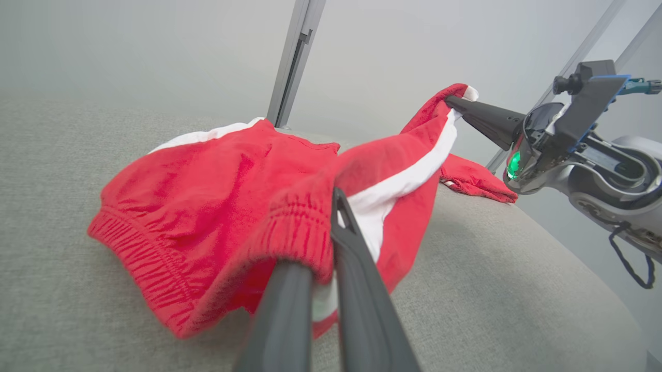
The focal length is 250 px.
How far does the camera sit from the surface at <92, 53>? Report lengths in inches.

19.6 inches

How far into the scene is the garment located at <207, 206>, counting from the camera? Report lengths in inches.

6.6 inches

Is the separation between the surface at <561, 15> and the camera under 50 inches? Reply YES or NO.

YES

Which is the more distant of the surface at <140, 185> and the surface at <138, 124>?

the surface at <138, 124>

